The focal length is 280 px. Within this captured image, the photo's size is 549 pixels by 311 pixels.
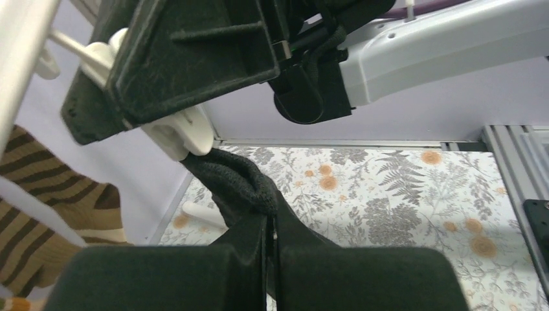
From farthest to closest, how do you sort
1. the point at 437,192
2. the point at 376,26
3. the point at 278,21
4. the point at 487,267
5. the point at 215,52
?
the point at 437,192
the point at 487,267
the point at 376,26
the point at 278,21
the point at 215,52

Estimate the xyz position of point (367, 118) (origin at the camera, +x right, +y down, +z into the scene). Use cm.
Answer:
(23.8, -10.5, 72.3)

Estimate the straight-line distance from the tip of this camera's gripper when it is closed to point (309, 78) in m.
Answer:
0.116

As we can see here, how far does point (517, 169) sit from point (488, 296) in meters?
0.287

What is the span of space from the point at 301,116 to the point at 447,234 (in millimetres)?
433

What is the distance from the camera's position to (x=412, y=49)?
213mm

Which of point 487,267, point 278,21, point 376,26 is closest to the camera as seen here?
point 278,21

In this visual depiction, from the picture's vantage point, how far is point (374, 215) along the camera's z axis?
56.6 centimetres

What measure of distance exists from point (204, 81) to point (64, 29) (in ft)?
1.645

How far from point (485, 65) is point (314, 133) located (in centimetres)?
57.9

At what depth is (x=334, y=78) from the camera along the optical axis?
9.06 inches

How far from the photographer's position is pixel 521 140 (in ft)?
2.001

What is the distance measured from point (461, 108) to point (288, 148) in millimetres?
427

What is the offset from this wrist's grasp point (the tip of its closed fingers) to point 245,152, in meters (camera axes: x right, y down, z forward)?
(-0.082, -0.036, 0.631)

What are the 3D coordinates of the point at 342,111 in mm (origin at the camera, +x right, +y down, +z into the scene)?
(60, -43, 250)

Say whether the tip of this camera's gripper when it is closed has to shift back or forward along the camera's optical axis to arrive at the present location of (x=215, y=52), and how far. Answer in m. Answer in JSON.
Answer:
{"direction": "back", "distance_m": 0.038}

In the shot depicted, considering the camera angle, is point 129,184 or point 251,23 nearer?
point 251,23

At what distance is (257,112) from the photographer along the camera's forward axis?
0.791m

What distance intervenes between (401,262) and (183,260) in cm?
2.6

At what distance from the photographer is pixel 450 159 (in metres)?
0.619

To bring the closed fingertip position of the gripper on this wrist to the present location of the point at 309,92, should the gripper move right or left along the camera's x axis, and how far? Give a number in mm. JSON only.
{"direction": "right", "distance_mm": 30}

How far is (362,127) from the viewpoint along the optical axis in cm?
74.5

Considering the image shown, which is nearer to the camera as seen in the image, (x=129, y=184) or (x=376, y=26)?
(x=376, y=26)

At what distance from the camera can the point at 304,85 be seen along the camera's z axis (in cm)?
22.5

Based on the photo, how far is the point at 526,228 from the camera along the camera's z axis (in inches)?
19.18

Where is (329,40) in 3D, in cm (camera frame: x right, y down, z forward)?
(4.1, -9.2, 21.5)
